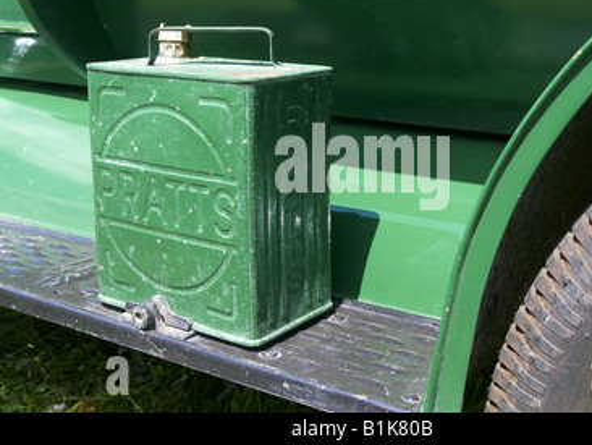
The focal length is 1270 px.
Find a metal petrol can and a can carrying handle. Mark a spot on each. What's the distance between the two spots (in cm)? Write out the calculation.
Metal petrol can: at (207, 191), depth ≈ 124.1 cm
Can carrying handle: at (207, 29), depth ≈ 126.7 cm
Gap across the image ≈ 16.1 cm
Depth gap = 126.7 − 124.1 = 2.6 cm
Distance = √(gap across the image² + depth gap²) = √(16.1² + 2.6²) = 16.3 cm
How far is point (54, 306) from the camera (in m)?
1.316
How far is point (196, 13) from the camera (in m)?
1.528
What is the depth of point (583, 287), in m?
1.057
